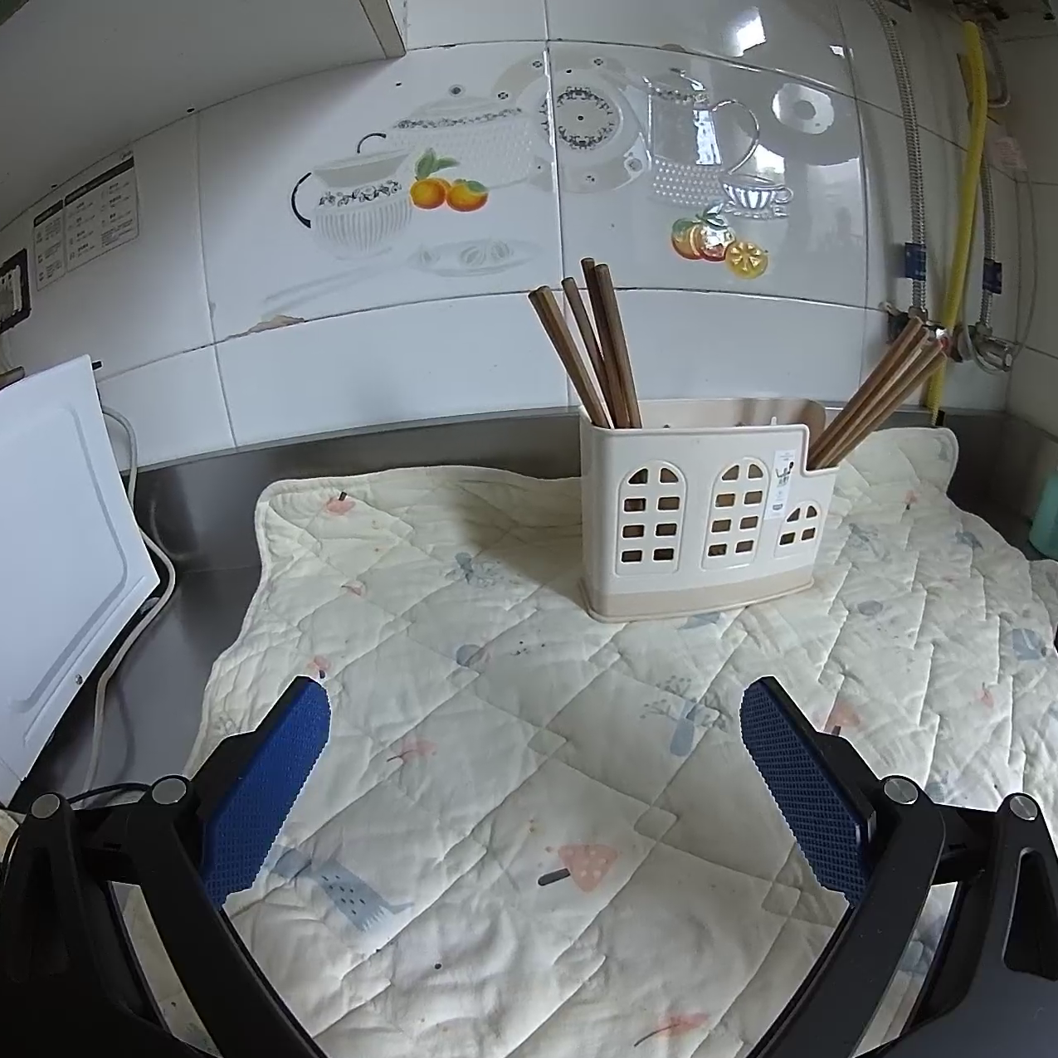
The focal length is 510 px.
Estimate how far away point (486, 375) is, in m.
0.44
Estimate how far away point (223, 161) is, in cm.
30.7
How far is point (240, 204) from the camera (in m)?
0.33
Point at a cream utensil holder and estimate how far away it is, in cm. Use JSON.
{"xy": [703, 507], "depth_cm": 32.4}
